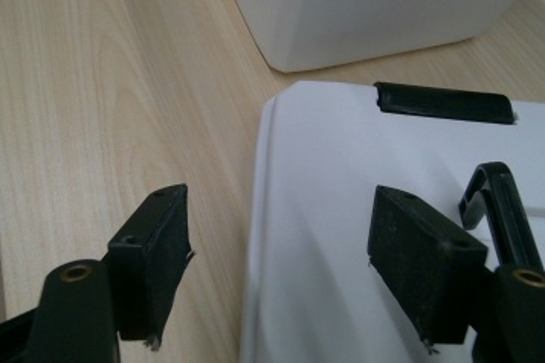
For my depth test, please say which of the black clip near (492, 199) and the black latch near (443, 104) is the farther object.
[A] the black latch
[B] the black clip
[A]
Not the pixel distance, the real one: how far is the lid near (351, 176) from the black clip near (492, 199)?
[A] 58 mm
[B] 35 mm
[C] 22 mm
[A]
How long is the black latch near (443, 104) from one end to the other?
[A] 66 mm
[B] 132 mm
[A]
